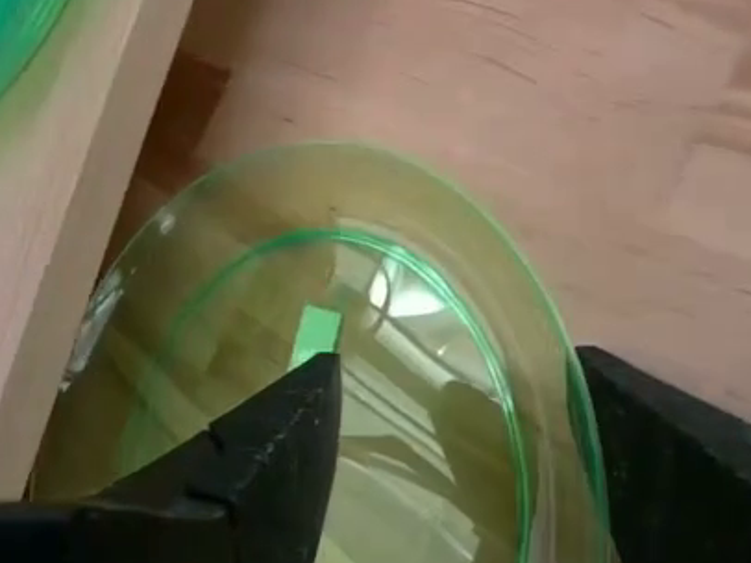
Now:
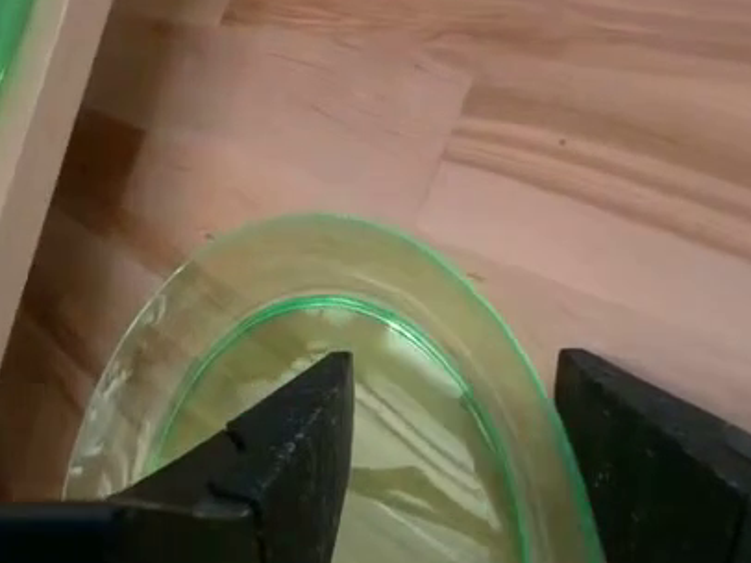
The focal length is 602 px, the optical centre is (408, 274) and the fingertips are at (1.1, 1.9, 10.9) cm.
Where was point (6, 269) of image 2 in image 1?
[81, 249]
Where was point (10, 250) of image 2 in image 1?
[87, 224]
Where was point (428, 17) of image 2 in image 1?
out of view
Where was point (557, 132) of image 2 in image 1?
out of view
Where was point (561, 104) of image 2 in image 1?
out of view
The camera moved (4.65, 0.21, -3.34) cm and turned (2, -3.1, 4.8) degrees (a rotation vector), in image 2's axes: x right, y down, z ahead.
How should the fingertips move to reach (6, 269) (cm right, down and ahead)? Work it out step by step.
Match in image 1: (81, 249)
Lens distortion: small
Corrected for the turn = (81, 249) rotated by (-2, 3.1, -4.8) degrees = (122, 296)
Shift in x = 122 - 6 = 116 px
Pixels from centre = 122 - 408 = -286 px
Depth = (focal length * move right - pixels from centre * move ahead) / shift = (602 * 4.65 - (-286) * (-3.34)) / 116 = (2799.3 - 955.24) / 116 = 1844.06 / 116 = 15.9 cm
Right of the camera = (x - centre x) * depth / focal length = (6 - 408) * 15.9 / 602 = -10.6 cm
Down from the camera = (y - centre y) * depth / focal length = (269 - 274) * 15.9 / 602 = -0.1 cm
From the fingertips = (right, down, depth) - fingertips = (-10.6, -0.1, 15.9) - (1.1, 1.9, 10.9) = (-11.7, -2.0, 5.0) cm
Between the fingers? no
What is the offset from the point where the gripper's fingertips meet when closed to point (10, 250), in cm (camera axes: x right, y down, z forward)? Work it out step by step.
Match in image 1: (87, 224)
Lens distortion: small
Corrected for the turn = (87, 224) rotated by (-2, 3.1, -4.8) degrees = (126, 271)
Shift in x = 126 - 10 = 116 px
Pixels from centre = 126 - 408 = -282 px
Depth = (focal length * move right - pixels from centre * move ahead) / shift = (602 * 4.65 - (-282) * (-3.34)) / 116 = (2799.3 - 941.88) / 116 = 1857.42 / 116 = 16.0 cm
Right of the camera = (x - centre x) * depth / focal length = (10 - 408) * 16.0 / 602 = -10.6 cm
Down from the camera = (y - centre y) * depth / focal length = (250 - 274) * 16.0 / 602 = -0.6 cm
From the fingertips = (right, down, depth) - fingertips = (-10.6, -0.6, 16.0) - (1.1, 1.9, 10.9) = (-11.7, -2.5, 5.1) cm
Between the fingers? no
